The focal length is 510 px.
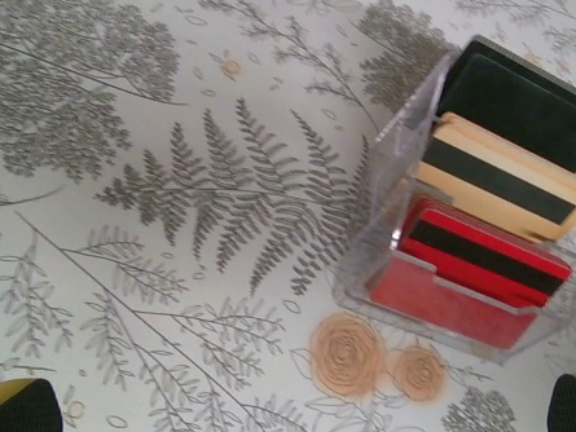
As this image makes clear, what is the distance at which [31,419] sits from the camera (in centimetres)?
8.6

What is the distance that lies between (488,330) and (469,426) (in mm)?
51

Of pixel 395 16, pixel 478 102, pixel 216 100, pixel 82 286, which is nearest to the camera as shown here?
pixel 82 286

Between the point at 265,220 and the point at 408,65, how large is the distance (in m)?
0.144

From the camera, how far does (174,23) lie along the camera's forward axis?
10.47 inches

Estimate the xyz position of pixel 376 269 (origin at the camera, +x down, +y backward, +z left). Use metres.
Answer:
(0.024, -0.228, -0.040)

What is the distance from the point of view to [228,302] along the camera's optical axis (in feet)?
0.763

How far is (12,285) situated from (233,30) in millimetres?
171

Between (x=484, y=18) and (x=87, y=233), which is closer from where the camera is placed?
(x=87, y=233)

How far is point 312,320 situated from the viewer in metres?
0.244

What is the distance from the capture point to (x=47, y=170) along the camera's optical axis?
0.223 metres

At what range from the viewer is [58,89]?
0.770 ft

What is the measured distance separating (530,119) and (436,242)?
0.077 meters

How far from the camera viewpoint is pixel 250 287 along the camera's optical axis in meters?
0.238

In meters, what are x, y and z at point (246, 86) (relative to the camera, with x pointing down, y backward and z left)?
(-0.069, -0.270, 0.022)

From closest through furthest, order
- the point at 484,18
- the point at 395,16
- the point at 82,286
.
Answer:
the point at 82,286, the point at 395,16, the point at 484,18

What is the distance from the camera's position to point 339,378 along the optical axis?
240mm

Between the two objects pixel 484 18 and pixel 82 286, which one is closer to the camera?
pixel 82 286

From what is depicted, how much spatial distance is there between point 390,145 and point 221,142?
0.282 ft

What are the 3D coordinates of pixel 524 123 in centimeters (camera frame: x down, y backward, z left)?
(-4.5, -24.2, -11.5)

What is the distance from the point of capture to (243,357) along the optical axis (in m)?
0.227

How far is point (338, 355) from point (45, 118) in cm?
17.5

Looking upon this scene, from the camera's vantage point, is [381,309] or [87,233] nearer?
[87,233]
